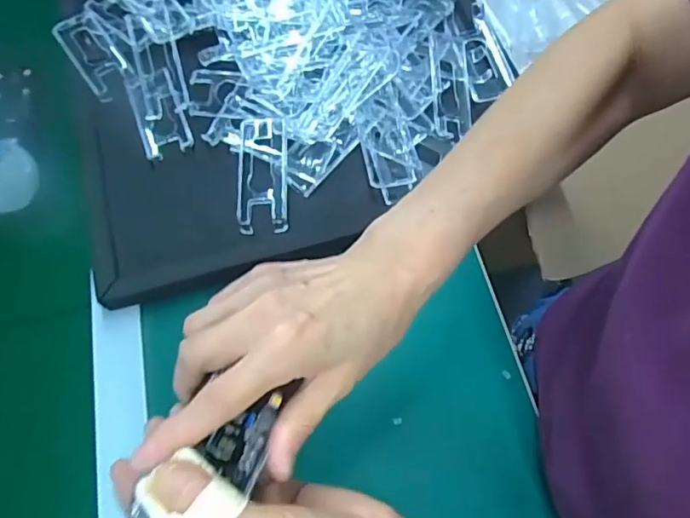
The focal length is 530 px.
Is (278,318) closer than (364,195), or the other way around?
(278,318)

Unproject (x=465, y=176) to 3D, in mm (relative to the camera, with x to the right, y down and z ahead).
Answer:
(64, -43, 280)

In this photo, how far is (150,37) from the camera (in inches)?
21.07

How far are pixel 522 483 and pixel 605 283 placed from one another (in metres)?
0.190

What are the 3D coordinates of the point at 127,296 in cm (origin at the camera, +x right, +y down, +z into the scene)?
(-17.9, 3.1, 43.6)

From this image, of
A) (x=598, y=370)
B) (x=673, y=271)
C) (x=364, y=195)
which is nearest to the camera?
(x=673, y=271)

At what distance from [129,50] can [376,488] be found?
481 millimetres

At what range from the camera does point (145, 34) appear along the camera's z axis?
536 millimetres

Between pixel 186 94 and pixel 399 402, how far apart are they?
35.7cm

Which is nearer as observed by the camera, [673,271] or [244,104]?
[673,271]

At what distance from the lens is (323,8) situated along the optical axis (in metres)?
0.494

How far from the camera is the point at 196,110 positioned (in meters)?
0.517

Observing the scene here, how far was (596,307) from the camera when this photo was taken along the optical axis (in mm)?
293

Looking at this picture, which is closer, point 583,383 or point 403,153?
point 583,383

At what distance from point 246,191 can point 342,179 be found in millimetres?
88

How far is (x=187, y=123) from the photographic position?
51.1 centimetres

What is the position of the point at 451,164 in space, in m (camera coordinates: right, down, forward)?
(0.059, -0.052, 0.292)

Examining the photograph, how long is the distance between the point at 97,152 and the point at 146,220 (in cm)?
8.3

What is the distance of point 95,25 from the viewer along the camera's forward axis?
0.563 m

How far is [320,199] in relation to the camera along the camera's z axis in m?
0.483

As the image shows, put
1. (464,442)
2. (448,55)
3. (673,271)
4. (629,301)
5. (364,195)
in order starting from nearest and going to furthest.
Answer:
(673,271), (629,301), (464,442), (364,195), (448,55)

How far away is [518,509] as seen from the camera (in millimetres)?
387

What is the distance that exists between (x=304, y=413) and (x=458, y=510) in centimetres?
20.3
